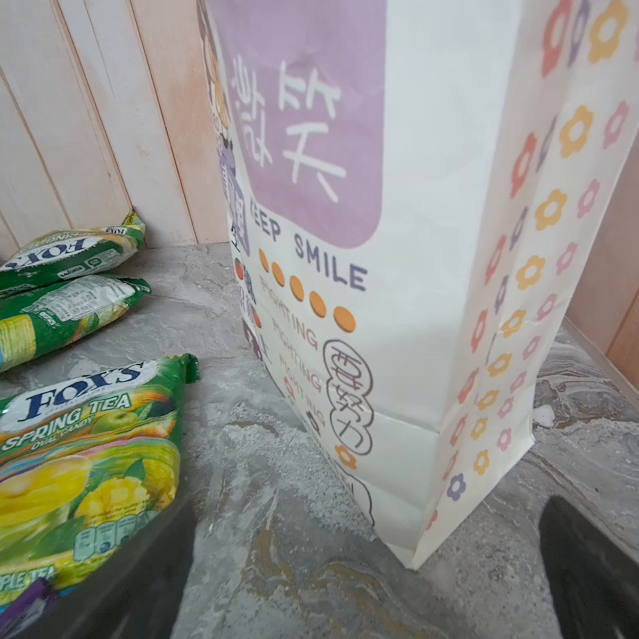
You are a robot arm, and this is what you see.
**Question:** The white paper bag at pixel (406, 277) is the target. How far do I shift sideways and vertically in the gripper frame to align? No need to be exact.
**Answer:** right: 1 cm and up: 5 cm

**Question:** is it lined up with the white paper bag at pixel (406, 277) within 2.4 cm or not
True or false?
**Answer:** false

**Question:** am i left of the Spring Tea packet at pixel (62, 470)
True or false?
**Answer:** false

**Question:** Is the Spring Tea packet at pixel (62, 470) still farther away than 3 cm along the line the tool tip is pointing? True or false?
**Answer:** true

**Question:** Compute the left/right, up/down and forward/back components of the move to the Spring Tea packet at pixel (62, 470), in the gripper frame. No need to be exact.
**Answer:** left: 16 cm, down: 7 cm and forward: 7 cm

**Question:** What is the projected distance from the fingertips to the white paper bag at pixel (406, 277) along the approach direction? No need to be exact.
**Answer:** 3 cm

